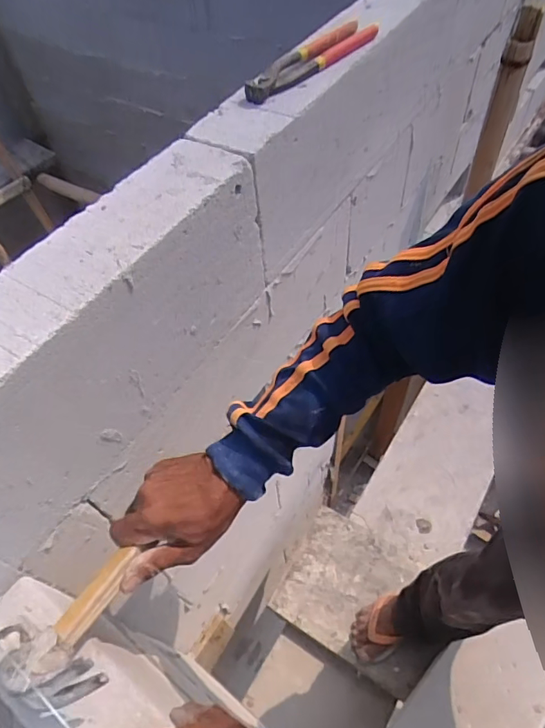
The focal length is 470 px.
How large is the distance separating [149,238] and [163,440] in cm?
27.3

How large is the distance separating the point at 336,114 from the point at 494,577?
704 mm

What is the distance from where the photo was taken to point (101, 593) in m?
0.403

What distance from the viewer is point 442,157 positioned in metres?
1.203

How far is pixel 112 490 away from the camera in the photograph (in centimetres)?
54.7

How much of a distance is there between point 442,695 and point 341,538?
1.443 ft

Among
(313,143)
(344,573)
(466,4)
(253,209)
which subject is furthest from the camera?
(344,573)

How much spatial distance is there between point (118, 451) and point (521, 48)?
1.099 m

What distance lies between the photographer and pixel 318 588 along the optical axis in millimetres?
1275

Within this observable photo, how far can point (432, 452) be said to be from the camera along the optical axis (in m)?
1.571

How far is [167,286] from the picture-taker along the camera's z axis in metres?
0.465

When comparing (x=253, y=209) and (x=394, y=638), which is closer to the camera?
(x=253, y=209)

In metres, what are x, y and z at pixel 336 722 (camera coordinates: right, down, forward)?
(0.151, 0.850, 1.140)

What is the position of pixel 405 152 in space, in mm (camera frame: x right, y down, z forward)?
(271, -431, 969)

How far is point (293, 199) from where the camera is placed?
0.637m

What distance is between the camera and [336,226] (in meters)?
0.792

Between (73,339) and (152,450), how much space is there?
0.774ft

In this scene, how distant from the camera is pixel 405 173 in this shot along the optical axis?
1.016 m

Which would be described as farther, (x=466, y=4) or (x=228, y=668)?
(x=228, y=668)

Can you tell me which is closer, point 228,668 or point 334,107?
point 334,107

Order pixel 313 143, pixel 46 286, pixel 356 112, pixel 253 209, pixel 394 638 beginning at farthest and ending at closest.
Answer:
pixel 394 638, pixel 356 112, pixel 313 143, pixel 253 209, pixel 46 286

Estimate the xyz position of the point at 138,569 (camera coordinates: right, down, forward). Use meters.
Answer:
(-0.116, 0.177, 0.410)

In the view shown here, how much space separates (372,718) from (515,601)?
65.6 centimetres
